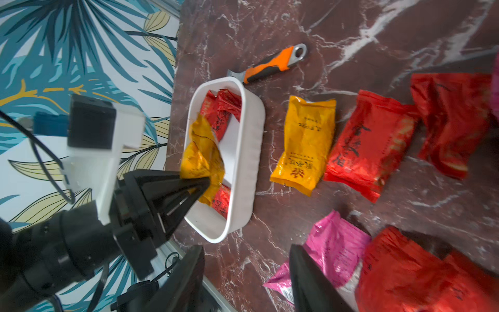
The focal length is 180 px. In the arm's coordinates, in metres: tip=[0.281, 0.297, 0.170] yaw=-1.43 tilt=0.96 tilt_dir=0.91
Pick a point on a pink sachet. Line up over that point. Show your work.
Pink sachet: at (336, 243)
Going straight down, the gripper lands at: (329, 222)
Error right in the picture ≈ 0.002 m
Error up in the picture ≈ -0.021 m
Picture right, in the arm's axes = (cos(yaw), sin(yaw)) = (cos(-1.43), sin(-1.43)) = (0.140, -0.990)
Picture up, in the arm's axes = (-sin(yaw), cos(yaw)) = (0.990, 0.140)
Move = error right × picture right + error up × picture up = 0.002 × (0.140, -0.990) + (-0.021) × (0.990, 0.140) = (-0.021, -0.005) m
Goal = tip + move = (0.281, 0.297) + (-0.021, -0.005) = (0.260, 0.292) m
Length of the move = √((-0.021)² + (-0.005)²) = 0.022 m
Lined up before the move (within 0.02 m)? 0.022 ≥ 0.02, so no
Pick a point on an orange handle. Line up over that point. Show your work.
Orange handle: at (274, 64)
Going straight down, the gripper lands at: (329, 222)
Error right in the picture ≈ -0.072 m
Error up in the picture ≈ 0.208 m
Picture right, in the arm's axes = (cos(yaw), sin(yaw)) = (cos(-1.43), sin(-1.43)) = (0.140, -0.990)
Picture up, in the arm's axes = (-sin(yaw), cos(yaw)) = (0.990, 0.140)
Move = error right × picture right + error up × picture up = -0.072 × (0.140, -0.990) + 0.208 × (0.990, 0.140) = (0.196, 0.100) m
Goal = tip + move = (0.281, 0.297) + (0.196, 0.100) = (0.477, 0.397) m
Length of the move = √(0.196² + 0.100²) = 0.220 m
Lined up before the move (within 0.02 m)? 0.220 ≥ 0.02, so no
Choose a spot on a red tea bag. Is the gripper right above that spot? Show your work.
Red tea bag: at (366, 155)
Going straight down, the gripper lands at: (329, 222)
Error right in the picture ≈ 0.036 m
Error up in the picture ≈ 0.062 m
Picture right, in the arm's axes = (cos(yaw), sin(yaw)) = (cos(-1.43), sin(-1.43)) = (0.140, -0.990)
Picture up, in the arm's axes = (-sin(yaw), cos(yaw)) = (0.990, 0.140)
Move = error right × picture right + error up × picture up = 0.036 × (0.140, -0.990) + 0.062 × (0.990, 0.140) = (0.066, -0.027) m
Goal = tip + move = (0.281, 0.297) + (0.066, -0.027) = (0.347, 0.270) m
Length of the move = √(0.066² + (-0.027)²) = 0.071 m
Lined up (within 0.02 m)? 0.071 ≥ 0.02, so no
